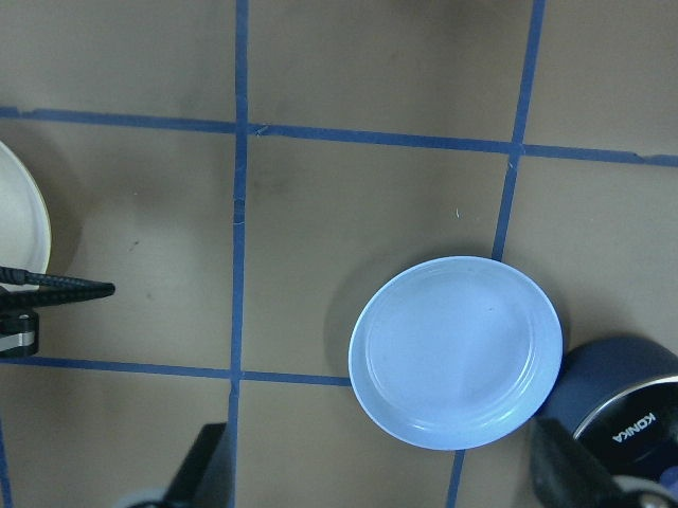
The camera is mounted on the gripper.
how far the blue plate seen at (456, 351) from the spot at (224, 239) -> 24.6 cm
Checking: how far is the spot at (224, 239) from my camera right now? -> 45.2 cm
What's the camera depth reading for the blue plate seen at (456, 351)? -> 47.9 cm
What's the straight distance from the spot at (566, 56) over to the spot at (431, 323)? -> 25.8 cm
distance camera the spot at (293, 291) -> 46.6 cm
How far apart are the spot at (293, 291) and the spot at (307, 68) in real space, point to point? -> 19.9 cm
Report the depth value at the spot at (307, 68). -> 40.9 cm
